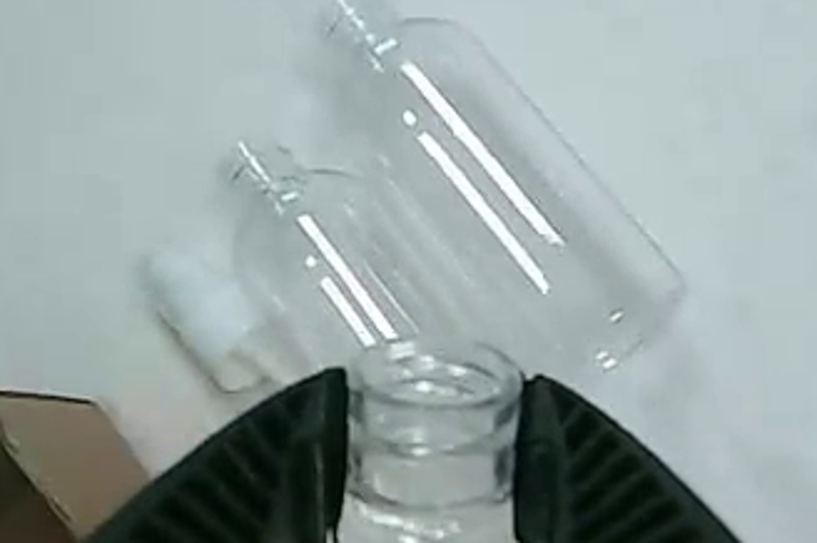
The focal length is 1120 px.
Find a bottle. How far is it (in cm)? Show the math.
Pixel: (574, 287)
Edges: (414, 238), (547, 122)
Apparent size = sqrt((547 - 414)**2 + (238 - 122)**2) = 176 px
True size ~ 4.8 cm
Depth = focal length * true size / apparent size = 1120 * 4.8 / 176 = 30.5 cm
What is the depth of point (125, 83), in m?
0.352
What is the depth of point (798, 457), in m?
0.266
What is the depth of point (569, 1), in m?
0.311
